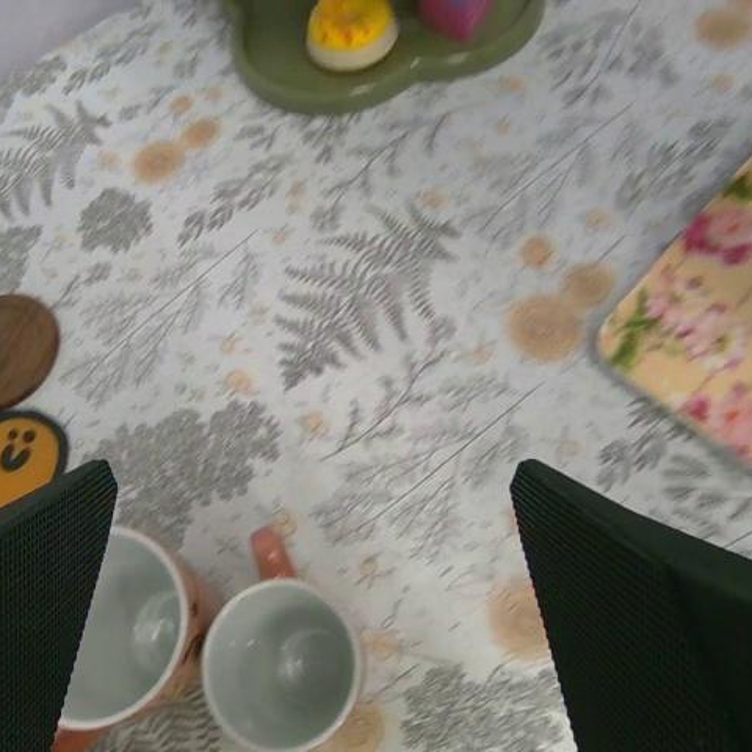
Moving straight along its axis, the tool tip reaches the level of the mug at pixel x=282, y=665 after 3.1 cm.
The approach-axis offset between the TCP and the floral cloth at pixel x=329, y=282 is 25.9 cm.
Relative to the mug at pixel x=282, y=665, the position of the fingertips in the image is higher.
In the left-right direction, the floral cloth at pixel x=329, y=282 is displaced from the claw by 0.4 cm to the right.
